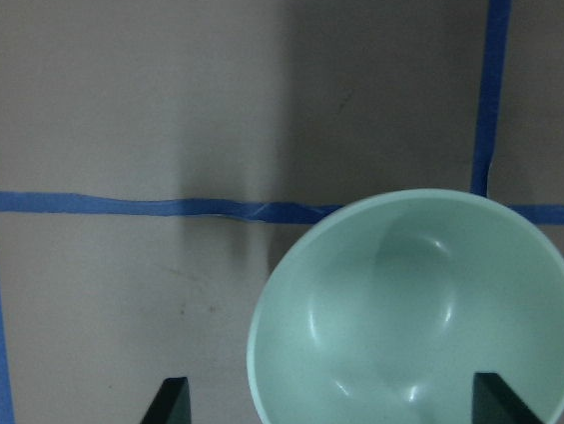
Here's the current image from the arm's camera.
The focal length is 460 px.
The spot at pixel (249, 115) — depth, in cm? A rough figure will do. 22 cm
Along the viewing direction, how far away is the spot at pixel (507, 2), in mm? 206 mm
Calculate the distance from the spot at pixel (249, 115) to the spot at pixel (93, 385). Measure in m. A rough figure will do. 0.16 m
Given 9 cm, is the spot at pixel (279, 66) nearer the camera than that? no
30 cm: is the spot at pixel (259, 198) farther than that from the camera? no
